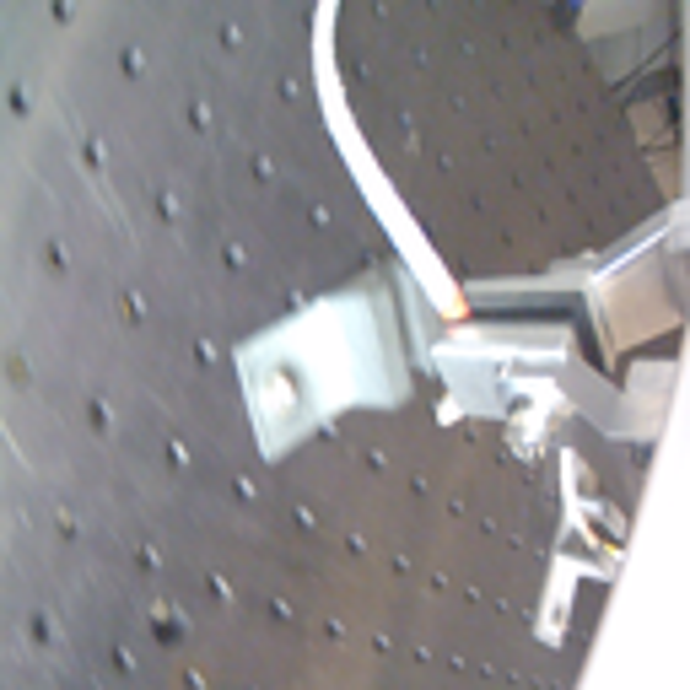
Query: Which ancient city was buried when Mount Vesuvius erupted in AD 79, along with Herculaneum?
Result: Pompeii
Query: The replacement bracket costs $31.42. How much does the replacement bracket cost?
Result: The replacement bracket costs $31.42.
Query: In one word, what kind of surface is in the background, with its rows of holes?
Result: Pegboard
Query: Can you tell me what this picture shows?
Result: A blurry close-up shows a white cable or tube running down to some metal parts, with a bent metal bracket nearby, in front of a dark surface dotted with rows of holes.
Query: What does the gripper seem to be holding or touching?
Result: A white cable or tube
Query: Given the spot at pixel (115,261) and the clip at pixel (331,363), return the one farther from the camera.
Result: the clip at pixel (331,363)
